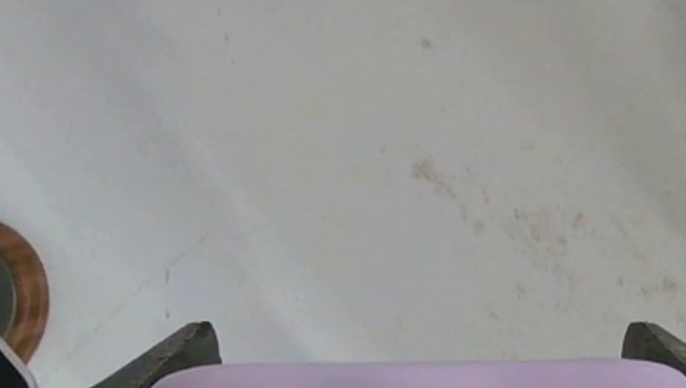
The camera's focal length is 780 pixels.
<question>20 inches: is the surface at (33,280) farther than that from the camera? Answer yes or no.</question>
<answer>no</answer>
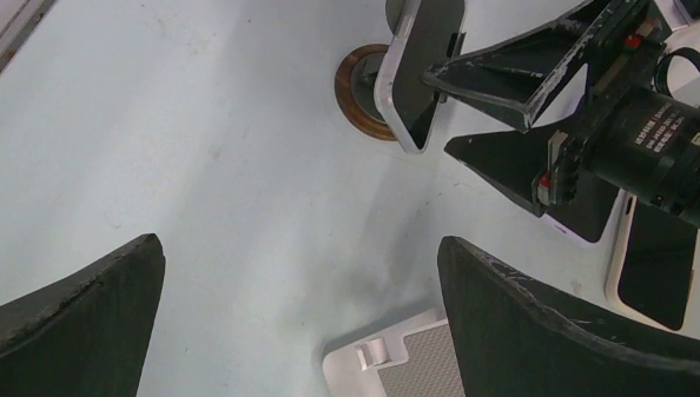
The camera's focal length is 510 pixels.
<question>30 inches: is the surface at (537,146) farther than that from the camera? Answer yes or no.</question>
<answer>no</answer>
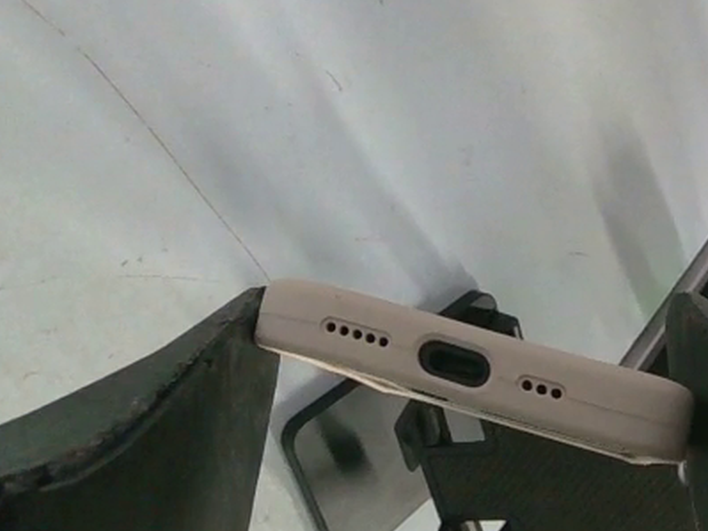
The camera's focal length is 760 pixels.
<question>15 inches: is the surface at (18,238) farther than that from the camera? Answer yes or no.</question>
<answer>no</answer>
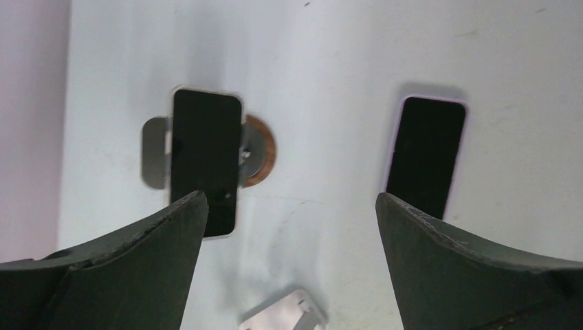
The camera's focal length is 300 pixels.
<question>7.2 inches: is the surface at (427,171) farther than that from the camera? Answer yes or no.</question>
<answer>yes</answer>
